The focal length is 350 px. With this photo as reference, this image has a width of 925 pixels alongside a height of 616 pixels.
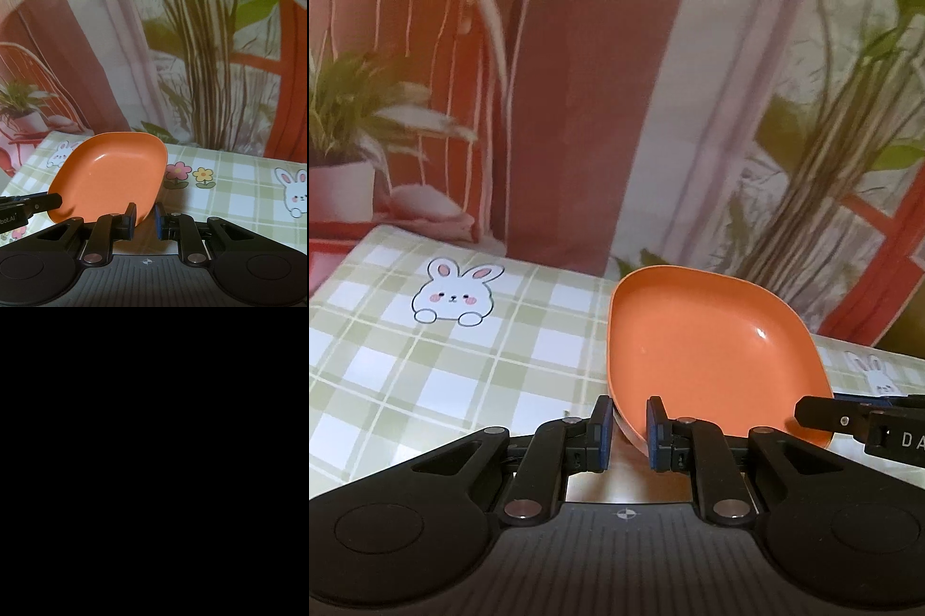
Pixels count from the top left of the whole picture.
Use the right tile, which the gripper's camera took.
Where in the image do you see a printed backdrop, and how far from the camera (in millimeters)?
[587, 142], 284 millimeters

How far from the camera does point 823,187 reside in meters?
0.288

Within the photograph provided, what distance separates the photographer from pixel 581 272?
39.9cm

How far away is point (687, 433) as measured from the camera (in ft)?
0.341

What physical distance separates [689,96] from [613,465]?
27.9 cm

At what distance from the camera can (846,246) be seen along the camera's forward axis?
0.329m

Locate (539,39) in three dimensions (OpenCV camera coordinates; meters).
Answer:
(-0.061, -0.204, 0.208)

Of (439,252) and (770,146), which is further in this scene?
(439,252)

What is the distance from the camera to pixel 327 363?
0.200m

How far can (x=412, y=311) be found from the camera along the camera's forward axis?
0.854 ft

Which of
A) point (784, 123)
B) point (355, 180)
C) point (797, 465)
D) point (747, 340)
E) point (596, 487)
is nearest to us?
point (797, 465)

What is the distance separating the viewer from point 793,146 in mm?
265

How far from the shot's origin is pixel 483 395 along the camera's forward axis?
0.224 m

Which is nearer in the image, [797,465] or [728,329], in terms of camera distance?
[797,465]

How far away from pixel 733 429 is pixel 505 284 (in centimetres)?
22.8

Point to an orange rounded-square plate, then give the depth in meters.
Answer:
(709, 351), 0.217 meters

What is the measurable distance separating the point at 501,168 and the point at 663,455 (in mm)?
296

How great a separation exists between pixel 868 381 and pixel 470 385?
1.344 ft

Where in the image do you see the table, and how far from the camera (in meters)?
(397,380), 0.212 meters

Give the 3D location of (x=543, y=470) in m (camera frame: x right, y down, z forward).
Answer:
(-0.017, 0.036, 0.073)
